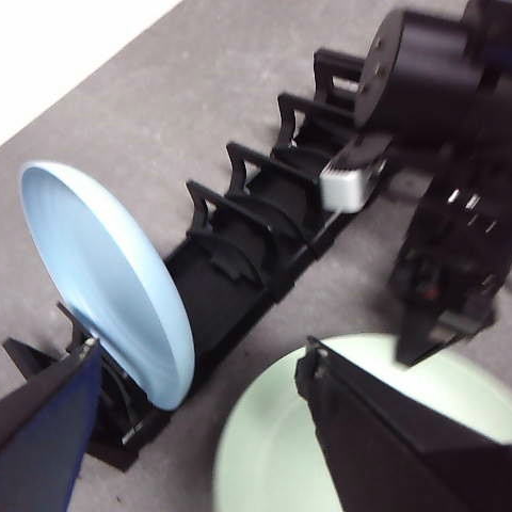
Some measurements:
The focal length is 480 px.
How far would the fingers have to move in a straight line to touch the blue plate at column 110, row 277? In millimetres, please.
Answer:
about 277 millimetres
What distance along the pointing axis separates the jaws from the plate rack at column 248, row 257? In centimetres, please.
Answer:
about 28.9 centimetres
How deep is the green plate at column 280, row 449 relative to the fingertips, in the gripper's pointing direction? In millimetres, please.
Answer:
about 141 millimetres
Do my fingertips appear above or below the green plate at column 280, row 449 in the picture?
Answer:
above
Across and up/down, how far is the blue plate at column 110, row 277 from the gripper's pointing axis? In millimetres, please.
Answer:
left 76 millimetres / down 84 millimetres
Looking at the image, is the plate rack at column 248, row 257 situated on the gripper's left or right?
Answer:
right
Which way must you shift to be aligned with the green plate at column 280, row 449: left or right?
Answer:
right
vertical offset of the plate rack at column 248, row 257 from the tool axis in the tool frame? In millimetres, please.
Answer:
down 80 millimetres
